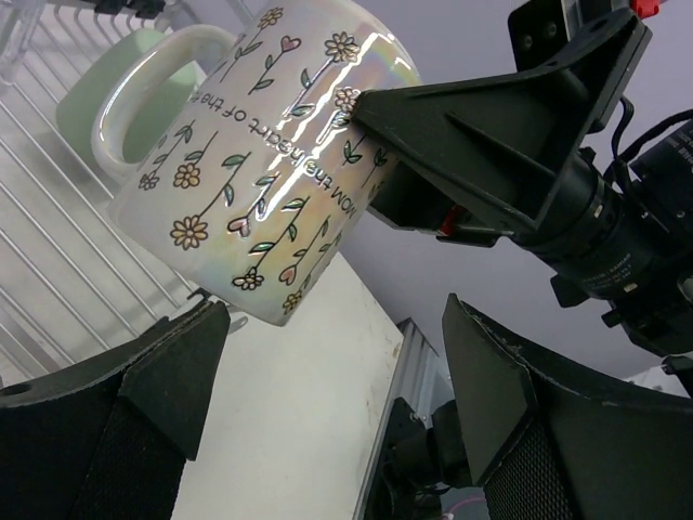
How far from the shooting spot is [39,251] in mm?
332

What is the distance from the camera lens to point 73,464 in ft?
0.243

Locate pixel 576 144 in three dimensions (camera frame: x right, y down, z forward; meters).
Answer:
(0.087, -0.046, 0.163)

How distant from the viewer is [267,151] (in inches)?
5.91

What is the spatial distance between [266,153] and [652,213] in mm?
212

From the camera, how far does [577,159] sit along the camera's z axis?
0.223 m

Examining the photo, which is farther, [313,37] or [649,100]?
[649,100]

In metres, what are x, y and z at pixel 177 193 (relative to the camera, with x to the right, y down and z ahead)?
(-0.063, -0.025, 0.150)

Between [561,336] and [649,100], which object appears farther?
[561,336]

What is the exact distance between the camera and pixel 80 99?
1.086ft

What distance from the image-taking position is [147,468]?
0.101 meters

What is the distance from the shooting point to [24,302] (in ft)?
1.004

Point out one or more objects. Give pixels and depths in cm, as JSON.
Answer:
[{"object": "mug", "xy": [261, 142], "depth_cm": 15.0}, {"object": "pale green cup", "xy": [89, 106], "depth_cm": 32.9}]

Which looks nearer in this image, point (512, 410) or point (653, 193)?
point (512, 410)

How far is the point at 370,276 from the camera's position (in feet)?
2.599

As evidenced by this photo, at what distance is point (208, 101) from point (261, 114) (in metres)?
0.024

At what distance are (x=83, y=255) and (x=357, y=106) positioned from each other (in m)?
0.315

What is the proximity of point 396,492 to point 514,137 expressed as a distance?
1.549 ft
